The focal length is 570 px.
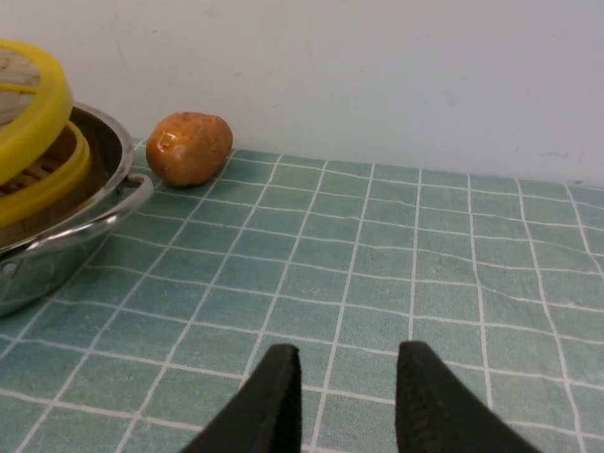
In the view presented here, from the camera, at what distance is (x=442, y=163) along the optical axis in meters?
0.592

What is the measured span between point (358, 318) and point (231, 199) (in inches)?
7.81

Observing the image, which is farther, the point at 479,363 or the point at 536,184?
the point at 536,184

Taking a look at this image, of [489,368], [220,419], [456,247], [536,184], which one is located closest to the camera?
[220,419]

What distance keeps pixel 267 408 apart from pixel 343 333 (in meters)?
0.297

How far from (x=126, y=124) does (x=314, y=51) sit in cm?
23.4

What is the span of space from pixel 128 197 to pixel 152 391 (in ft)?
0.389

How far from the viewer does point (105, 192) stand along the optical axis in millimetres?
378

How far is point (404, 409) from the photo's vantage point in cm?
10.5

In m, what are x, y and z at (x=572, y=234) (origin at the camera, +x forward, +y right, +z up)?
(0.492, 0.238, -0.007)

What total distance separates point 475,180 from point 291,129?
0.198 meters

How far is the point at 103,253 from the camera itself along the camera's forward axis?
452 millimetres

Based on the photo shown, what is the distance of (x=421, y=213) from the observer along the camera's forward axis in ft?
1.699

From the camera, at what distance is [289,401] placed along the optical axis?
3.69 inches

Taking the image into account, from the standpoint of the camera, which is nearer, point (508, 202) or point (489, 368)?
point (489, 368)

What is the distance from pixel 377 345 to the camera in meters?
0.369

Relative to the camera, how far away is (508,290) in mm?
419

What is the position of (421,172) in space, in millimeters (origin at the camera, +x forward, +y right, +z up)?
(592, 125, 57)

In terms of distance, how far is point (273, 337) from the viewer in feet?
1.230

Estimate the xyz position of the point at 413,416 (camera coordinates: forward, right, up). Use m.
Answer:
(0.098, 0.019, -0.033)

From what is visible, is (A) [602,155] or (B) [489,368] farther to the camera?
(A) [602,155]

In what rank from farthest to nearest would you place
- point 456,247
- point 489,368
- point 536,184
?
point 536,184 > point 456,247 > point 489,368

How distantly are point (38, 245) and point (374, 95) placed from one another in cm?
34.9
